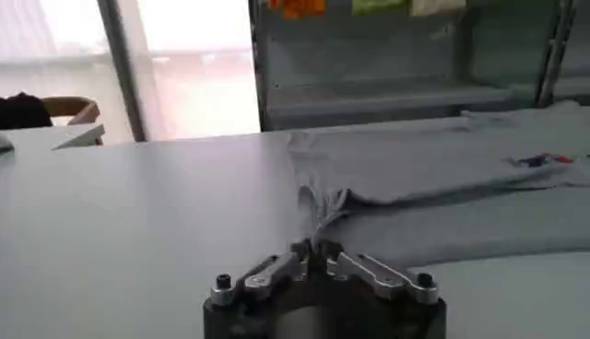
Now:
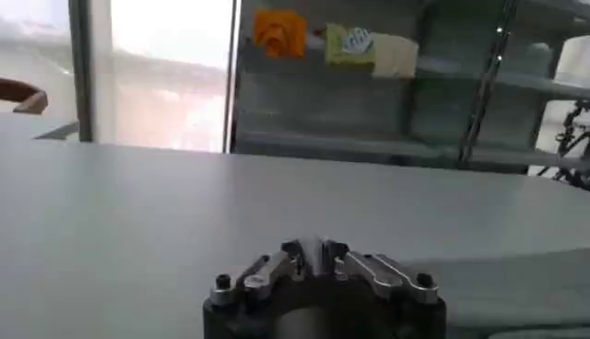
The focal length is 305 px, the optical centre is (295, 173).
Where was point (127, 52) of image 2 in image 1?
[162, 49]
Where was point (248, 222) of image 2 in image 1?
[235, 215]
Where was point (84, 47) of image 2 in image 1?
[121, 52]
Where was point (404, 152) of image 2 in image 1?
[462, 100]
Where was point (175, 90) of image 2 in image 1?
[209, 77]
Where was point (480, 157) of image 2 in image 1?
[565, 89]
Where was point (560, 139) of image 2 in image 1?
out of view
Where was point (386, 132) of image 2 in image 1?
[440, 80]
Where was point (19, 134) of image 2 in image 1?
[42, 147]
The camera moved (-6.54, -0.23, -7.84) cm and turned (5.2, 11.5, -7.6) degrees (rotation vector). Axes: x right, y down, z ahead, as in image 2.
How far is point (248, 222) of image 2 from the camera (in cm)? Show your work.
Same point in image 1: (235, 215)
Lens distortion: small
Corrected for the turn = (235, 215) rotated by (-5.2, -11.5, 7.6) degrees = (159, 234)
Shift in x = 159 - 248 = -89 px
Pixels from centre = 159 - 295 = -136 px
Depth = (focal length · move right - pixels from centre · move ahead) / shift = (305 · (-6.54) - (-136) · (-7.84)) / (-89) = (-1994.7 - 1066.24) / (-89) = -3060.94 / (-89) = 34.4 cm
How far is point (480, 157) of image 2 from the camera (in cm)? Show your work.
Same point in image 1: (565, 89)
Lens distortion: small
Corrected for the turn = (565, 89) rotated by (-5.2, -11.5, 7.6) degrees = (474, 155)
Shift in x = 474 - 480 = -6 px, too small to triangulate
Depth ≈ 141.8 cm
